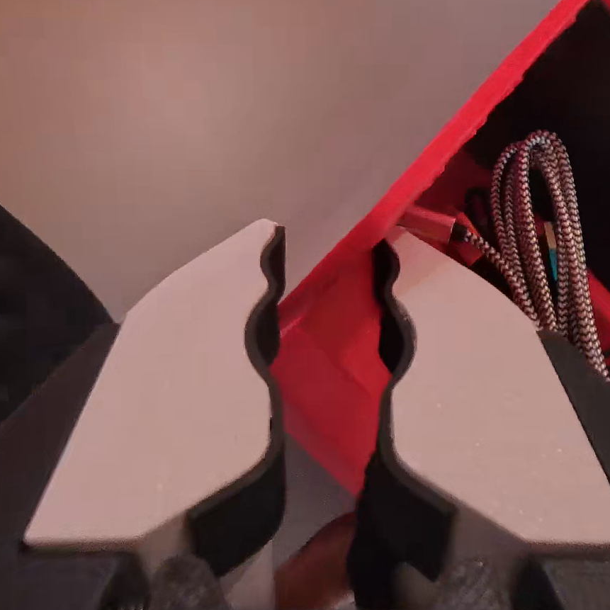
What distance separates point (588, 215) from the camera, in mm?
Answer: Approx. 220 mm
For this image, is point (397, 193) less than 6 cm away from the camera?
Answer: No
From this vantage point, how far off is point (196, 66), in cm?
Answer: Approx. 20.3 cm
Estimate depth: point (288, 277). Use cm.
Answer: Approx. 20.0 cm
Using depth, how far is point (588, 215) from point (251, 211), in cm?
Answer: Approx. 13.3 cm
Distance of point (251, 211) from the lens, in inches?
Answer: Approx. 7.9 in
